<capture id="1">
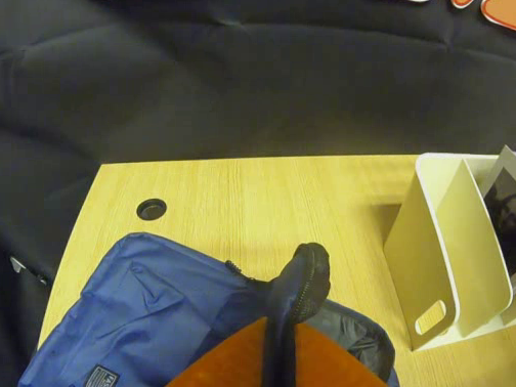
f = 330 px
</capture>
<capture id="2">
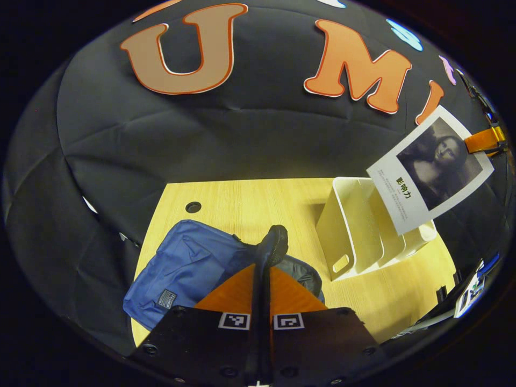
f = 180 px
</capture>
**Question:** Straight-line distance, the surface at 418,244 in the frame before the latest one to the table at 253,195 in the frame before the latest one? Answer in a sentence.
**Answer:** I get 31.3 cm.

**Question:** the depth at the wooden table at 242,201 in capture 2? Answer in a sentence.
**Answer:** It's 58.6 cm away.

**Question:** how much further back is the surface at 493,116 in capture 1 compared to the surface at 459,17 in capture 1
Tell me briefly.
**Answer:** Around 19.0 cm, I think.

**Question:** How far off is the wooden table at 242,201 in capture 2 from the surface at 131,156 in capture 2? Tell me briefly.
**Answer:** Estimated: 43.1 cm.

